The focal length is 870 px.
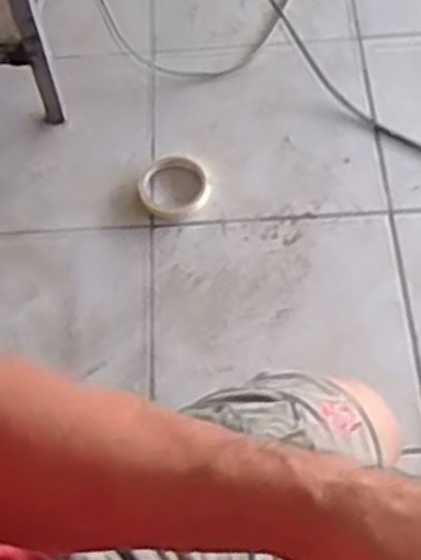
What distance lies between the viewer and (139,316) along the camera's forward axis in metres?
1.080

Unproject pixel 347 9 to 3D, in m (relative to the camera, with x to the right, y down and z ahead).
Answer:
(0.217, -0.426, 1.344)

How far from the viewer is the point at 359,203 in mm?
1153

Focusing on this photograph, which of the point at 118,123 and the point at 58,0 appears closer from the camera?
the point at 118,123

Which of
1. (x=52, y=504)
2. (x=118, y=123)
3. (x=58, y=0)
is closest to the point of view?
(x=52, y=504)

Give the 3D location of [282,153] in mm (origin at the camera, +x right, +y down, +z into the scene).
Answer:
(100, -177, 1200)

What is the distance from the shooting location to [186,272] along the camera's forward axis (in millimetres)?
1109

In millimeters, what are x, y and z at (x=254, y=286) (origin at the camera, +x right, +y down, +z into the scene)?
(54, 5, 1096)

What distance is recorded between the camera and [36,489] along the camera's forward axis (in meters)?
0.408

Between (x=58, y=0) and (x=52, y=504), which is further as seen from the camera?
(x=58, y=0)

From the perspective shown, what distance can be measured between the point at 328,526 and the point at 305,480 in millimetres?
19

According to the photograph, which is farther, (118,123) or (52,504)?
(118,123)

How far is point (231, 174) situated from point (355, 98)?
23.0 centimetres

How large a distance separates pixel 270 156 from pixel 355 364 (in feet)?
1.069

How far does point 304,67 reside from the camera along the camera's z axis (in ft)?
4.203

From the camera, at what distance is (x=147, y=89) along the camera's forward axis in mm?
1286

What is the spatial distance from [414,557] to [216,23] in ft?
3.727

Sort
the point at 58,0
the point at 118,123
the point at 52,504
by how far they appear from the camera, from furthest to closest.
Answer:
the point at 58,0 → the point at 118,123 → the point at 52,504

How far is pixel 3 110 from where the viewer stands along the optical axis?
1.290 metres

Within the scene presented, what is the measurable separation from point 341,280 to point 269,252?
99mm

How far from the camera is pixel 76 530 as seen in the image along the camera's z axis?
41.8 centimetres

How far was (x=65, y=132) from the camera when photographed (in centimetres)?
124.9

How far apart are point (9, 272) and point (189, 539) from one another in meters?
0.780
